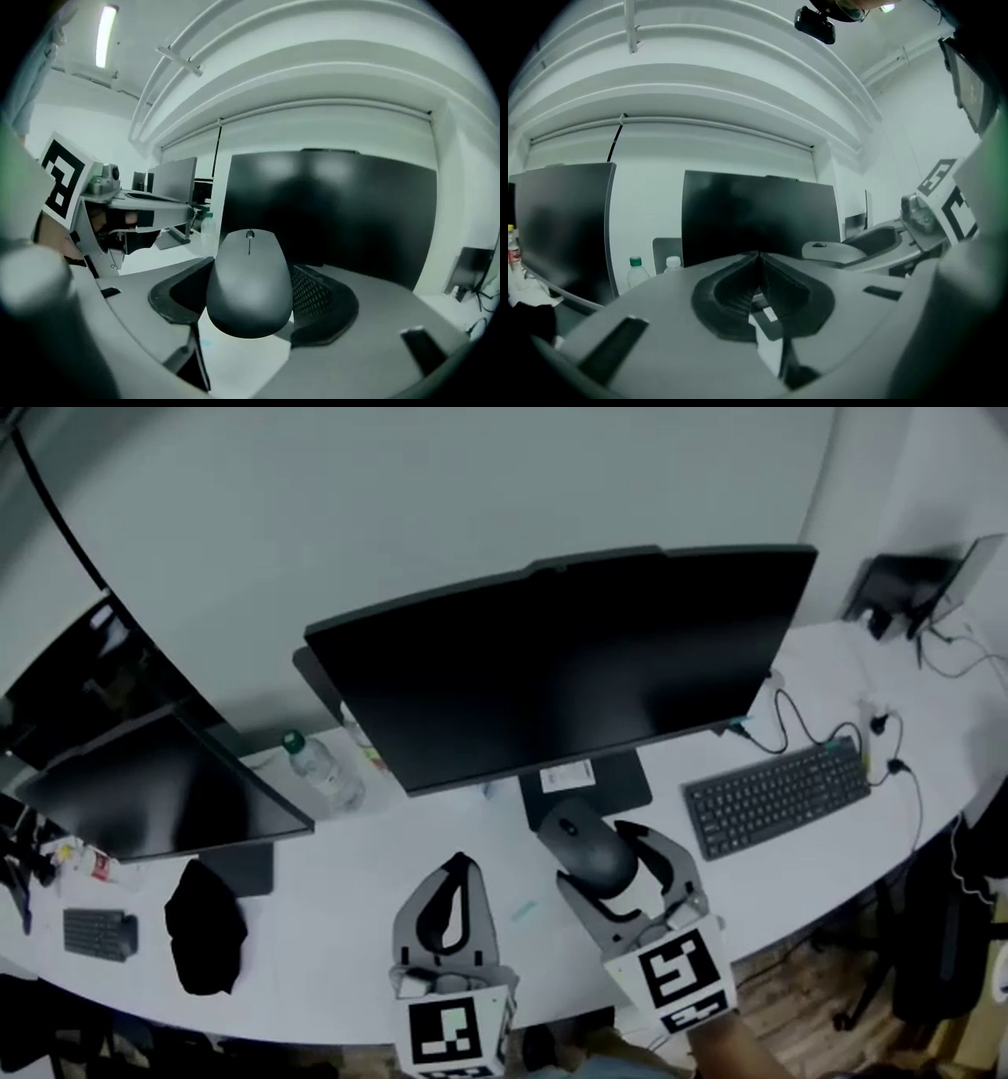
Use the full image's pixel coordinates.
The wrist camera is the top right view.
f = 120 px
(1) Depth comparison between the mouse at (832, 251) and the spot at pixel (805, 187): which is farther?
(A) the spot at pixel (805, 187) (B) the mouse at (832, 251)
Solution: (A) the spot at pixel (805, 187)
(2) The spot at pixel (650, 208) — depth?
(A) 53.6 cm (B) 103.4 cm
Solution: (A) 53.6 cm
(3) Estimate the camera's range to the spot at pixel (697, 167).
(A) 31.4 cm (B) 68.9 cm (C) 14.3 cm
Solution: (B) 68.9 cm
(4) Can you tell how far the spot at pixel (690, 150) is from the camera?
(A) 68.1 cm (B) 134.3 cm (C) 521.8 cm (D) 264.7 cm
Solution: (A) 68.1 cm
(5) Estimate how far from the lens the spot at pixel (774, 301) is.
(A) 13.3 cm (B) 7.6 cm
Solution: (B) 7.6 cm
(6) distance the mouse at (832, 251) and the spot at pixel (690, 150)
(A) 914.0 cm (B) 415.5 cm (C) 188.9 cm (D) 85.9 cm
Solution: (D) 85.9 cm
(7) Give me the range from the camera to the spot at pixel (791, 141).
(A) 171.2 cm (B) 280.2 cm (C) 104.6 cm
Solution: (C) 104.6 cm
